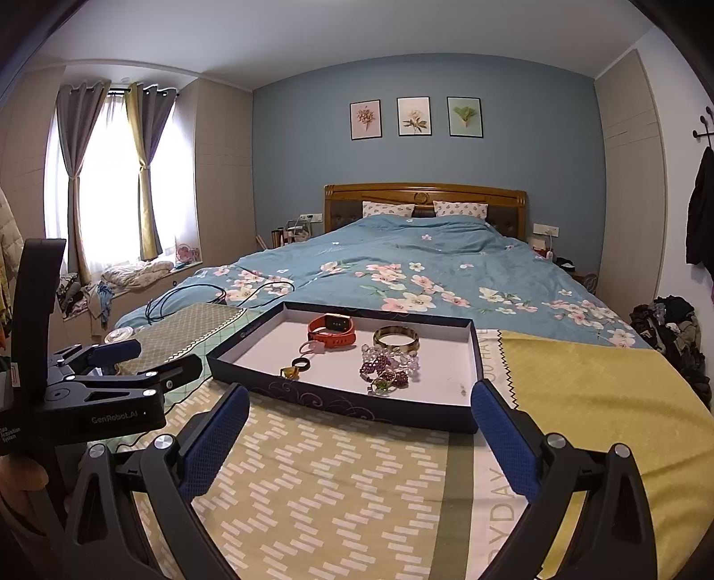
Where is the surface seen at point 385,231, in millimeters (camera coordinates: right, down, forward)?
(194, -551, 1895)

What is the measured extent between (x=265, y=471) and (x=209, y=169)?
2775 millimetres

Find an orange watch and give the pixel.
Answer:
(333, 330)

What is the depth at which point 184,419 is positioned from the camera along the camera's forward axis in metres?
0.221

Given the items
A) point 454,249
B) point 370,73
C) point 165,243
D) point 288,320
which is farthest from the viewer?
point 165,243

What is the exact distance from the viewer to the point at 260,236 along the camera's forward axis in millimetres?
2926

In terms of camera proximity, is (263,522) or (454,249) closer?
(263,522)

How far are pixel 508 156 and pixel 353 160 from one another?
140.2 centimetres

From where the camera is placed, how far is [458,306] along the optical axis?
67.6cm

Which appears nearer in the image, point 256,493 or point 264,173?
point 256,493

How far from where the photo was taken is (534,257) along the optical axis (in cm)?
125.8

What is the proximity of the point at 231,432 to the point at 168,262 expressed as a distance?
8.299 ft

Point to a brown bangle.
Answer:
(396, 337)

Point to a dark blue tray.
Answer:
(339, 397)

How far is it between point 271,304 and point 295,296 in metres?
0.067

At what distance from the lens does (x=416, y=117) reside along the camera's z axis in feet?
6.367

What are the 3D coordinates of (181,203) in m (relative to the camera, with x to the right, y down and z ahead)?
(-1.715, -1.027, 2.108)

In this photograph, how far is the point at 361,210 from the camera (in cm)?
232.2

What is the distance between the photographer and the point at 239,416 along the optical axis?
0.318 ft

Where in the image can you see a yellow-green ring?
(290, 371)

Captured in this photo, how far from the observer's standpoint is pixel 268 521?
0.138 metres
